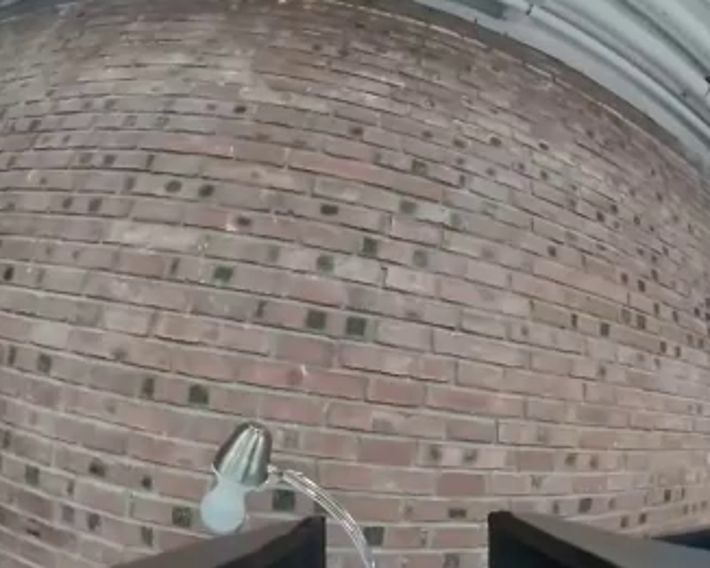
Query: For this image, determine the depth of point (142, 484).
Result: about 51.5 centimetres
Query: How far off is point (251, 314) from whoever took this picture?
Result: about 64.4 centimetres
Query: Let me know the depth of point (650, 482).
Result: about 59.4 centimetres
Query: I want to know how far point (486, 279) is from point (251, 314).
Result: about 51.6 centimetres
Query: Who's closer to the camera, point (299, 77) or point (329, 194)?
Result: point (329, 194)
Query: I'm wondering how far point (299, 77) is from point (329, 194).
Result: about 39.3 centimetres
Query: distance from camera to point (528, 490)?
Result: about 57.1 centimetres
